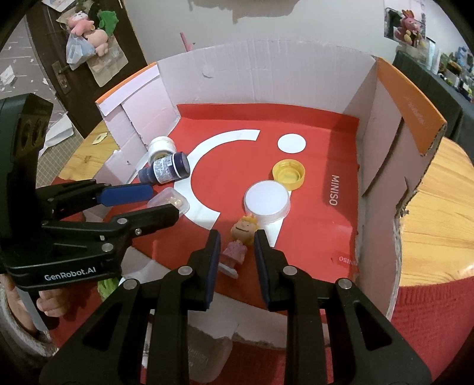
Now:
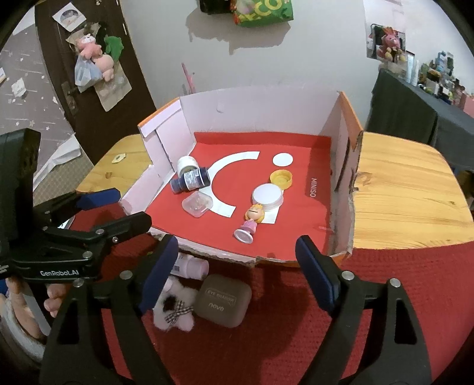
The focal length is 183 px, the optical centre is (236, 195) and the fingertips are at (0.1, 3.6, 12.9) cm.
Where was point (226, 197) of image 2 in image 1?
[208, 197]
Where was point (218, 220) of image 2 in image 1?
[195, 233]
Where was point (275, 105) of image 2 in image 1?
[284, 68]
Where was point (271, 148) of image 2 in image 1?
[277, 126]
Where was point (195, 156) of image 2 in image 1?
[174, 137]
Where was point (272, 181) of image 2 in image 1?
[275, 177]
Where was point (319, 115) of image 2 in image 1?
[345, 86]
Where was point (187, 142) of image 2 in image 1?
[167, 117]
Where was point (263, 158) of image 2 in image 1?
[265, 140]
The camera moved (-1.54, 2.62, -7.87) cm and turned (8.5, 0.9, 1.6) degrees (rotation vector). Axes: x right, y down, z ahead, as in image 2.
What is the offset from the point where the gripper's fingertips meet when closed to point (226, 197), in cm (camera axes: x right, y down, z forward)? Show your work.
In image 1: (208, 197)
Lens distortion: small
With the camera's turn undone = (208, 197) rotated by (-8.5, -0.9, -1.6) degrees = (205, 225)
Disparity in y = 225 - 197 = 28 px
Pixels from centre = 225 - 195 = 30 px
Depth = (focal length * move down - pixels from centre * move ahead) / disparity = (183 * 2.62 - 30 * (-7.87)) / 28 = (479.46 - (-236.1)) / 28 = 715.56 / 28 = 25.6 cm
Right of the camera = (x - centre x) * depth / focal length = (226 - 236) * 25.6 / 183 = -1.4 cm
Down from the camera = (y - centre y) * depth / focal length = (197 - 195) * 25.6 / 183 = 0.3 cm
From the fingertips = (right, down, depth) - fingertips = (-1.4, 0.3, 25.6) - (0.1, 3.6, 12.9) = (-1.5, -3.3, 12.7) cm
Between the fingers? no
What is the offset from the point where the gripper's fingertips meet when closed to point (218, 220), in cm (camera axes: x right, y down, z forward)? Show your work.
In image 1: (195, 233)
Lens distortion: small
With the camera's turn undone = (195, 233) rotated by (-8.5, -0.9, -1.6) degrees = (192, 264)
Disparity in y = 264 - 220 = 44 px
Pixels from centre = 264 - 195 = 69 px
Depth = (focal length * move down - pixels from centre * move ahead) / disparity = (183 * 2.62 - 69 * (-7.87)) / 44 = (479.46 - (-543.03)) / 44 = 1022.49 / 44 = 23.2 cm
Right of the camera = (x - centre x) * depth / focal length = (218 - 236) * 23.2 / 183 = -2.3 cm
Down from the camera = (y - centre y) * depth / focal length = (220 - 195) * 23.2 / 183 = 3.2 cm
From the fingertips = (right, down, depth) - fingertips = (-2.3, 3.2, 23.2) - (0.1, 3.6, 12.9) = (-2.4, -0.4, 10.3) cm
Between the fingers? no
